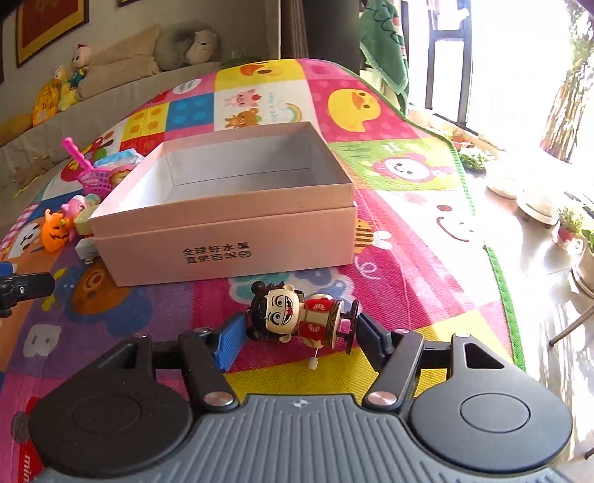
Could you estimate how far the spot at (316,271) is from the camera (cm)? 20.9 centimetres
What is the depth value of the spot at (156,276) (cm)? 19.5 centimetres
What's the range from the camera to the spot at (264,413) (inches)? 2.1 inches
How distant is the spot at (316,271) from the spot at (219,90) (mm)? 491 millimetres
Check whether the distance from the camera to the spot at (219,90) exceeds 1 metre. no
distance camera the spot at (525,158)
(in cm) 150.2 centimetres
